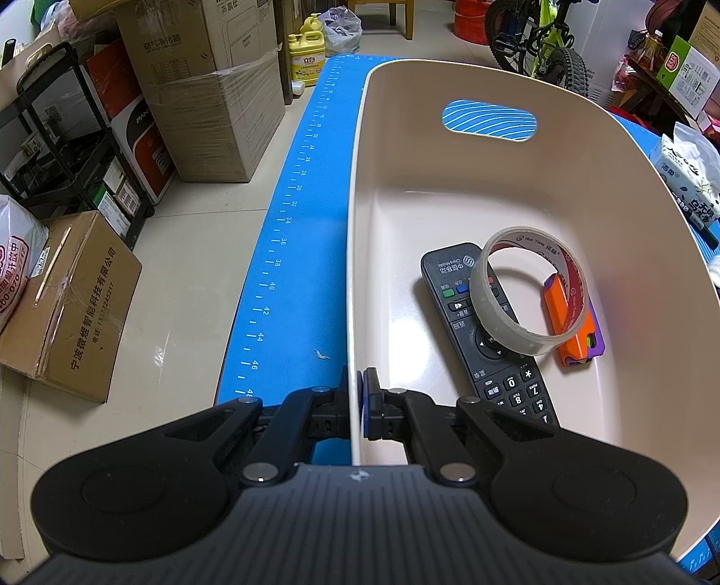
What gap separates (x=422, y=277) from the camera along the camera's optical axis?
24.0 cm

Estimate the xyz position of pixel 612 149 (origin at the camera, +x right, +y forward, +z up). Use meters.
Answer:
(0.193, 0.188, 0.111)

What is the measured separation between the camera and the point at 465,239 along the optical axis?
0.852ft

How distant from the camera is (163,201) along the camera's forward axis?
0.886 m

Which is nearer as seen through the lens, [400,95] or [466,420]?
[466,420]

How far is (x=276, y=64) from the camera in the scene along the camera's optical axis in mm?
868

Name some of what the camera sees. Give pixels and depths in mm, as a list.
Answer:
- beige bin [450,90]: 205 mm
- black remote [455,315]: 202 mm
- blue mat [288,252]: 255 mm
- tape roll [531,293]: 238 mm

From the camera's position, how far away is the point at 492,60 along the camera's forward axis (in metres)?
1.417

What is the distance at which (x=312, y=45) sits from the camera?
1017mm

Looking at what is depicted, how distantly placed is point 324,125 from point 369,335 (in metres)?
0.244

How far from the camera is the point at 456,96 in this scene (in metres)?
0.209

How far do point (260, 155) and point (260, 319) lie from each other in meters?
0.879

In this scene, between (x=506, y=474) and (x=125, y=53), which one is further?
(x=125, y=53)

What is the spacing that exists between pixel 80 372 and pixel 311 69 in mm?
1271

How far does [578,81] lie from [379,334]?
0.633 metres

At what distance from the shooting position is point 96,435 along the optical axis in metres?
0.558

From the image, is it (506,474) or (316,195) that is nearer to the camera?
(506,474)

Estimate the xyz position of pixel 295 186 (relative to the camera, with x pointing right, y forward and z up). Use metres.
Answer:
(-0.059, 0.287, 0.097)
